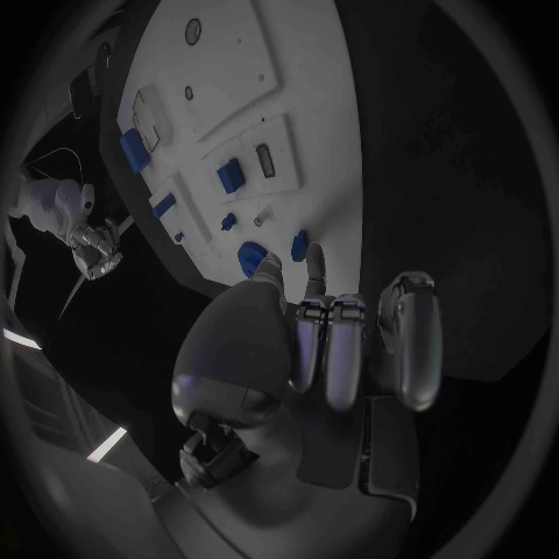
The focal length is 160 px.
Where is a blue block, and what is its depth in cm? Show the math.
Location: (232, 177)
Edge pixels: (226, 164), (237, 189)
Apparent size = √((237 − 226)² + (189 − 164)²) = 27 px
True size ≈ 2.1 cm
Distance from the camera = focal length × true size ÷ apparent size = 160 × 2.1 ÷ 27 = 12.4 cm
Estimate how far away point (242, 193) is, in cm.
15.5
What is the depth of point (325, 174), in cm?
11.5
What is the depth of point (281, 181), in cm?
12.7
